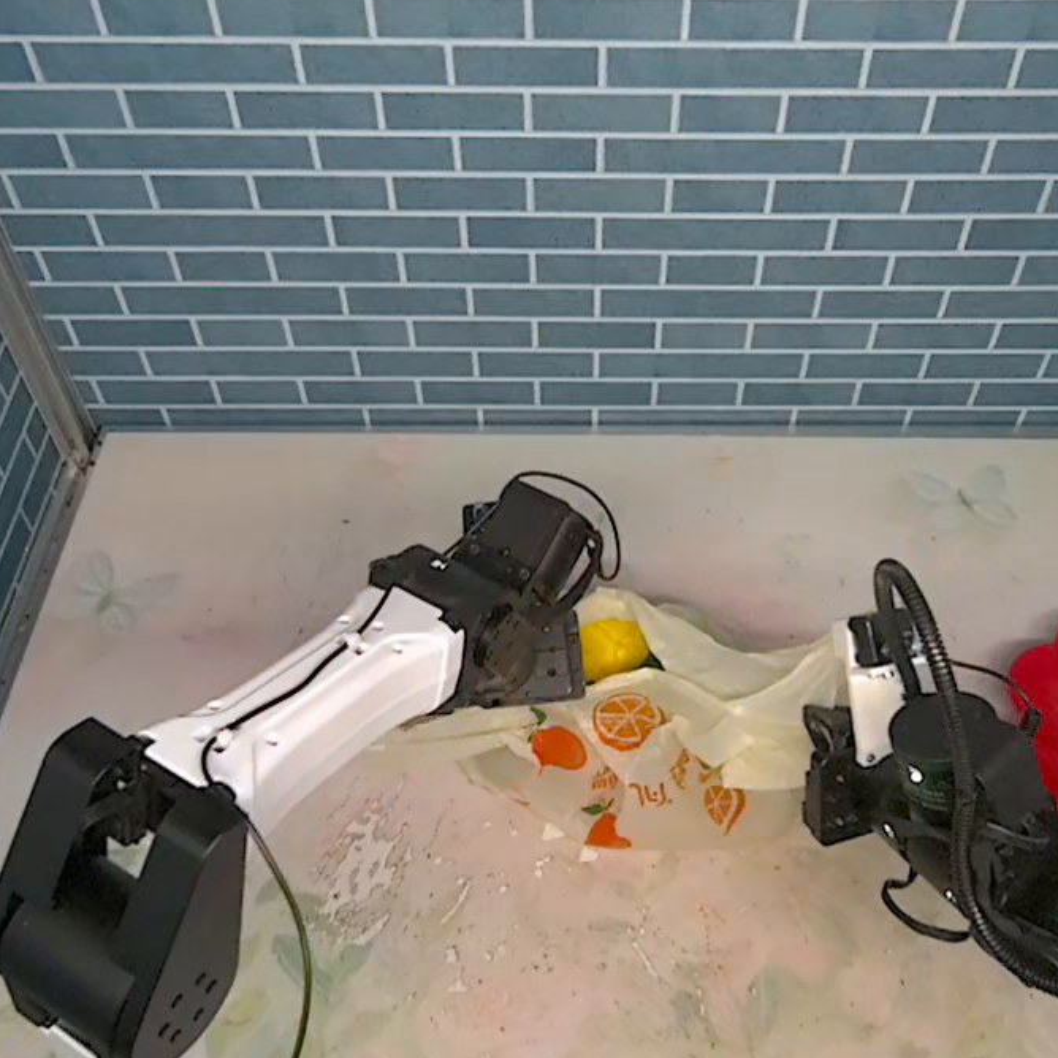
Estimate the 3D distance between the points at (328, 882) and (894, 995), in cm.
44.1
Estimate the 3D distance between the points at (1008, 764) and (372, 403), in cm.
83.8
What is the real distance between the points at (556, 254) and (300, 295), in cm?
25.5
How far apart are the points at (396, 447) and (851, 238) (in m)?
0.504
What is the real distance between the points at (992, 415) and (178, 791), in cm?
101.7
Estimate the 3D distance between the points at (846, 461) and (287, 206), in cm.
61.1
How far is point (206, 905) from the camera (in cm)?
47.2
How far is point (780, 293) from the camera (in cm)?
113.2
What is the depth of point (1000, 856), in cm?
59.5
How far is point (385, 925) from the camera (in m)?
0.899
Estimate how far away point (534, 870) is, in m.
0.927
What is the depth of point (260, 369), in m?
1.211
